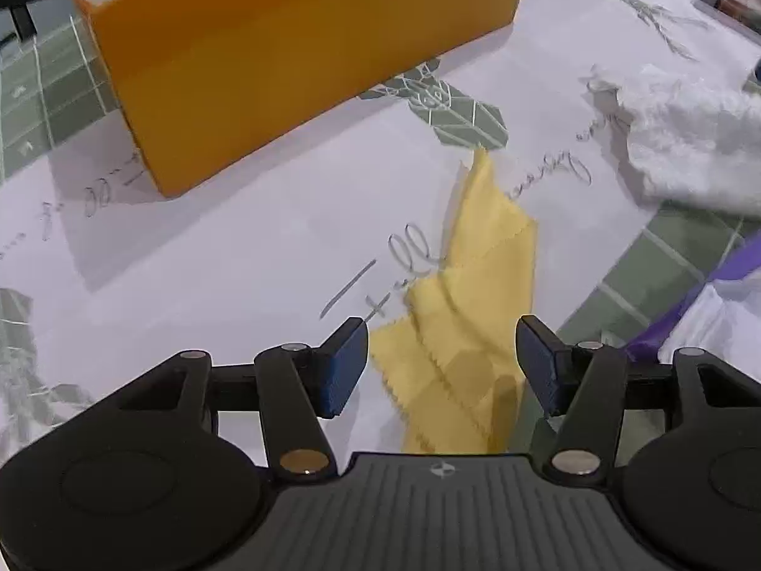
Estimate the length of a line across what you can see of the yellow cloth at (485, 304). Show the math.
Physical span ≈ 5.4 cm
Edges: (405, 296), (529, 309)
Span in the image = √((529 − 405)² + (309 − 296)²) = 125 px
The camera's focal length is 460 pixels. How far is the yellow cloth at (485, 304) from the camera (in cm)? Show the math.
Distance = focal length × physical span ÷ span in the image = 460 × 5.4 ÷ 125 = 19.9 cm
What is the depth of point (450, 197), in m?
0.24
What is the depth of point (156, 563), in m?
0.03
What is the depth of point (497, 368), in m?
0.18
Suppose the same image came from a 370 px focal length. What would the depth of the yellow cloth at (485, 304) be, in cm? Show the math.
Distance = focal length × physical span ÷ span in the image = 370 × 5.4 ÷ 125 = 16.0 cm
